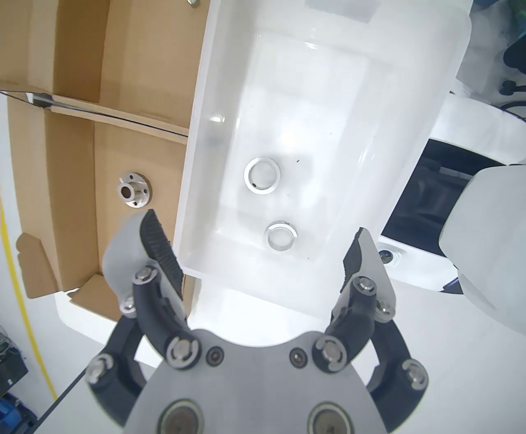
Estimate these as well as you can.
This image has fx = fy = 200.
Input: How wide is the metal flange at (134, 190) where the fingers would close on it? Report lengths in mm.
Output: 57 mm
Input: Need depth of the metal flange at (134, 190) from the camera. Report lengths in mm.
Output: Around 294 mm.
